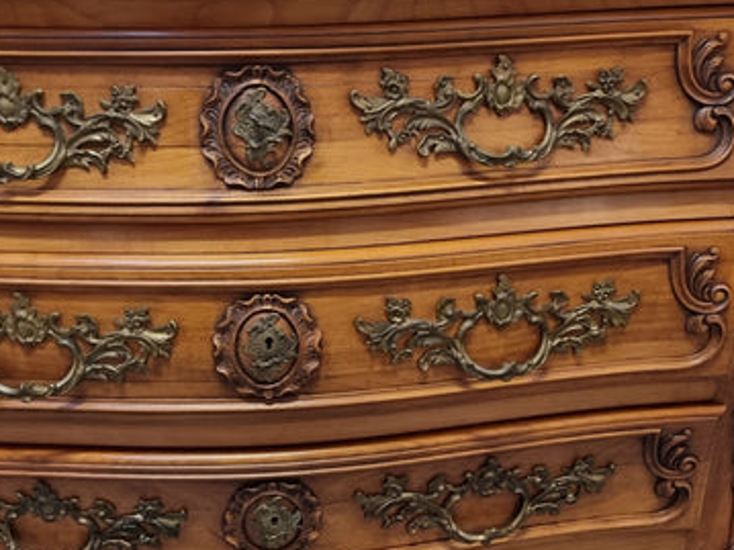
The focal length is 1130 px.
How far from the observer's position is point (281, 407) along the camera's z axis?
49.9 inches

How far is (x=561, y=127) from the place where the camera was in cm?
127

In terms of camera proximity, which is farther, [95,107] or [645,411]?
[645,411]

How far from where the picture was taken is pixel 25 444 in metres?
1.30

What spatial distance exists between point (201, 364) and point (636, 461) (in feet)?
1.87

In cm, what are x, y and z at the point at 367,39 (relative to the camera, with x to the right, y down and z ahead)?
(0, -24, 120)

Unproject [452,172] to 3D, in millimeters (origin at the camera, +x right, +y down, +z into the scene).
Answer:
(93, -110, 1254)

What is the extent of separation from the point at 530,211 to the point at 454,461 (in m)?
0.31

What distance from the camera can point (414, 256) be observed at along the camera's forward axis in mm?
1256

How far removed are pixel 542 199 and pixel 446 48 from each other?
204mm

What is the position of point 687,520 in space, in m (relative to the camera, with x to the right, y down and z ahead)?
(0.42, 0.32, 1.47)

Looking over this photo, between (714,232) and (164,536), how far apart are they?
2.41 ft

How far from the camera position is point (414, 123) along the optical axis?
123 cm

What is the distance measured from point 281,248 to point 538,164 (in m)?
0.30

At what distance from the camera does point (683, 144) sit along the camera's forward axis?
4.30 feet

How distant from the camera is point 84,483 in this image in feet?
4.27

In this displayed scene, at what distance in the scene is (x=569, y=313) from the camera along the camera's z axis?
51.8 inches

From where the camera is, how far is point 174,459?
4.21 ft

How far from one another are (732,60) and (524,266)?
32 cm
